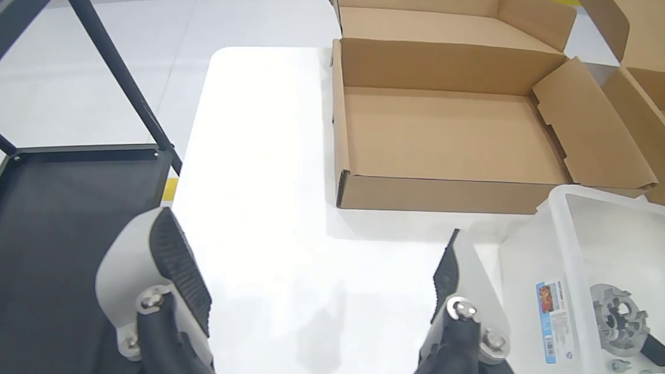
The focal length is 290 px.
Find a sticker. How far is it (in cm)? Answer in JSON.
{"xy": [550, 294], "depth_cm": 21.1}
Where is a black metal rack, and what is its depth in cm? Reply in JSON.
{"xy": [21, 354], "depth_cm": 39.0}
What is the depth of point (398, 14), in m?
0.47
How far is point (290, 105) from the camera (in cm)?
38.4
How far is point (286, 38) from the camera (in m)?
1.37
